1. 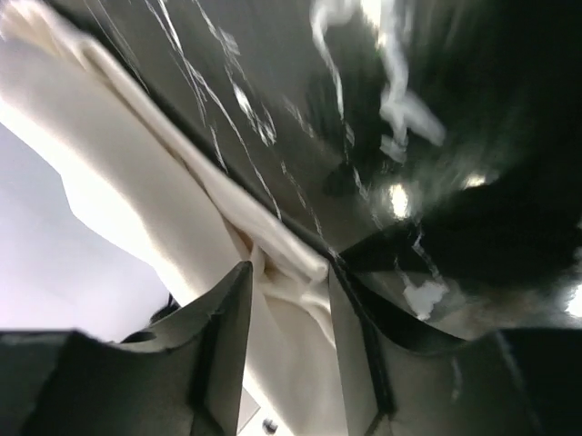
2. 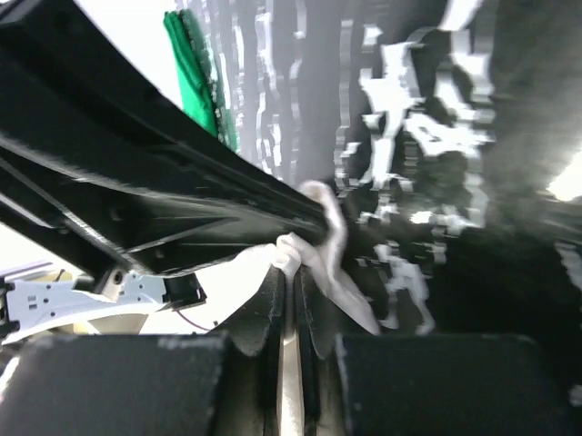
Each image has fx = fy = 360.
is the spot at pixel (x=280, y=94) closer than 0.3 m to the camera Yep
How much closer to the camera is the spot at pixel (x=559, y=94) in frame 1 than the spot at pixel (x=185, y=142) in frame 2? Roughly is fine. 0.08 m
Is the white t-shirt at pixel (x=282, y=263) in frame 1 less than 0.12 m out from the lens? Nope
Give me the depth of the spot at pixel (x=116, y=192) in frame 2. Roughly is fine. 0.14 m
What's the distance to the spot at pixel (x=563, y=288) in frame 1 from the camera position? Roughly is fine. 0.07 m
